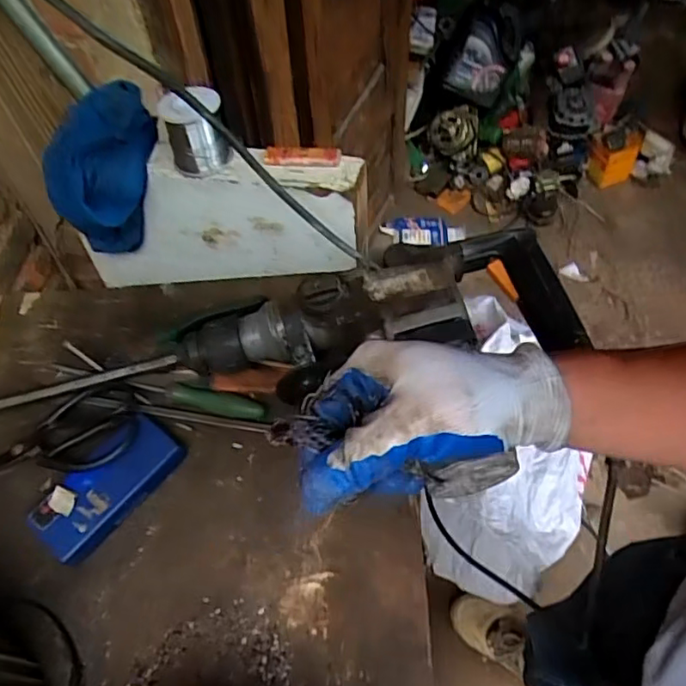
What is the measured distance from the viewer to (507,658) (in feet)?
3.489

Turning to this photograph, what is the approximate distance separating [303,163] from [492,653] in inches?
37.76

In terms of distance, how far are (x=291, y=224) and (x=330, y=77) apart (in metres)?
0.377

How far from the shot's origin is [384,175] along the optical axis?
1.176 meters

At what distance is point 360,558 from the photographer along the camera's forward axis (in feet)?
1.671

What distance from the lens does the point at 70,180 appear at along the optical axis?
0.564 meters

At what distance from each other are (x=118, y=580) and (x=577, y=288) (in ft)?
3.614

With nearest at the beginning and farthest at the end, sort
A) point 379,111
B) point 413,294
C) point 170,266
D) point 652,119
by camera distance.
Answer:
point 413,294
point 170,266
point 379,111
point 652,119

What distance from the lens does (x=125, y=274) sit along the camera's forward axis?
0.696 metres

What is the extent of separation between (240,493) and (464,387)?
1.027 ft

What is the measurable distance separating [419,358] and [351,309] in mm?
237

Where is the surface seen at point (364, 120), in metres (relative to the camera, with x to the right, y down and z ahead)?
(0.036, -0.362, 0.960)

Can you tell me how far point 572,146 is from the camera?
3.906 feet

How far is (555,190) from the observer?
1.258 m

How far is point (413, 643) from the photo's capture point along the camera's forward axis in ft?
1.538

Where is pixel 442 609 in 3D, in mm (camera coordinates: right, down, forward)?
(196, 527, 1164)

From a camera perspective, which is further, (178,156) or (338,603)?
(178,156)

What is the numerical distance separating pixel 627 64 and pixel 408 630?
105.4 centimetres

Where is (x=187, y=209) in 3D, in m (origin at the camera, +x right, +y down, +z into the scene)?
(-0.160, -0.138, 0.606)

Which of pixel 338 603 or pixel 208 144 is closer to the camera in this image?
pixel 338 603

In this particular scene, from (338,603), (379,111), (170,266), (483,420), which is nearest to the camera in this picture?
(483,420)

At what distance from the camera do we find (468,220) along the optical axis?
1.315 metres

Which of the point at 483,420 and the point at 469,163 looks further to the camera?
the point at 469,163
